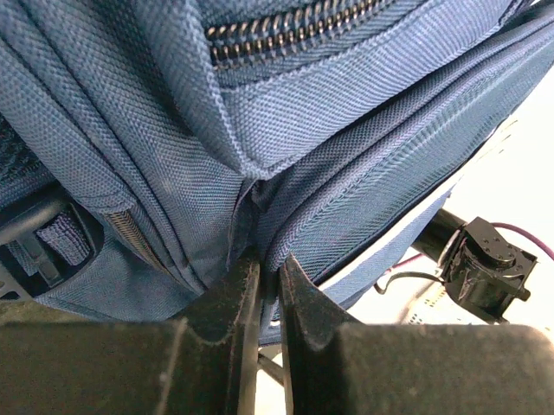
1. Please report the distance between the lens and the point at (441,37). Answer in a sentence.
The camera sees the point at (441,37) at a depth of 10.8 centimeters.
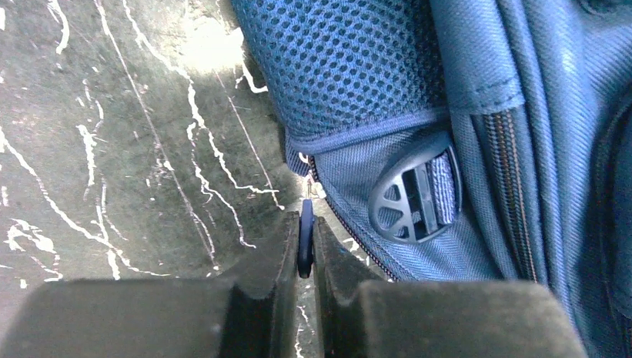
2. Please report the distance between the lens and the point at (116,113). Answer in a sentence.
The camera sees the point at (116,113) at a depth of 14.5 centimeters.
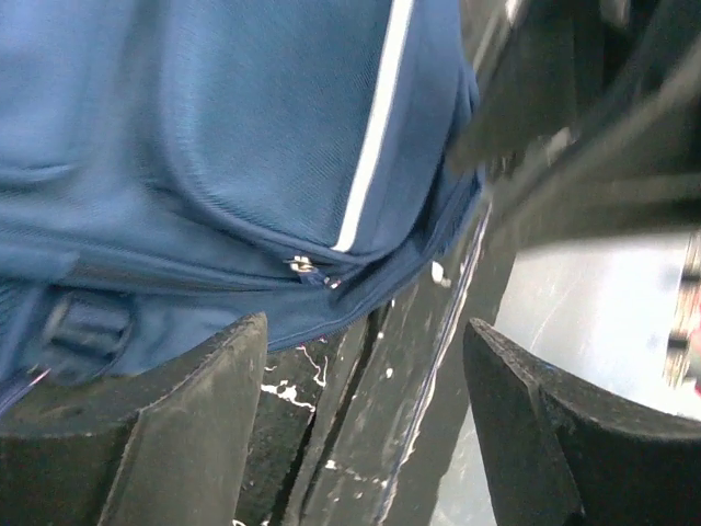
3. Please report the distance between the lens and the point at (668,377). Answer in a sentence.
The camera sees the point at (668,377) at a depth of 67.2 centimeters.
